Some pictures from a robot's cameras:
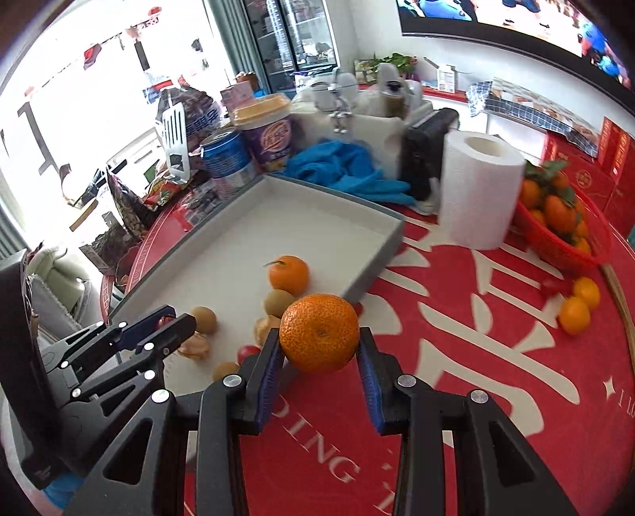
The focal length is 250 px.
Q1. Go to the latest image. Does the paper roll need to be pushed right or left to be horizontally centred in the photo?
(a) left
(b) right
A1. (a)

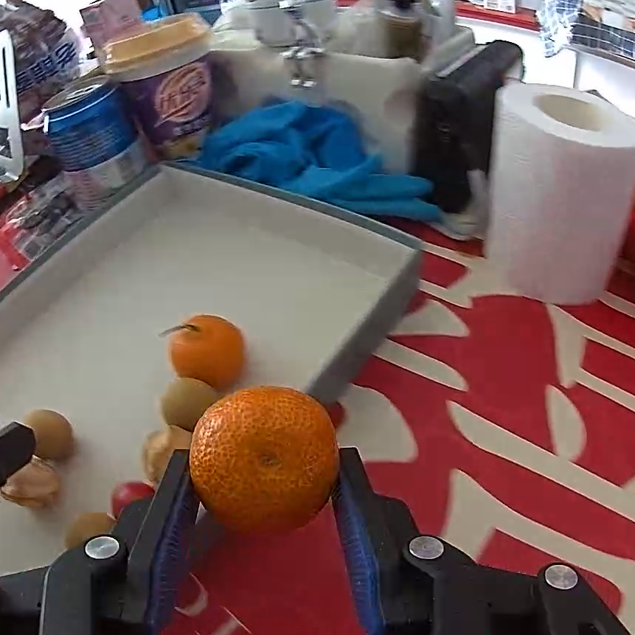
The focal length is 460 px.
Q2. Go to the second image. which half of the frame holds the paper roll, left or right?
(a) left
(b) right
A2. (b)

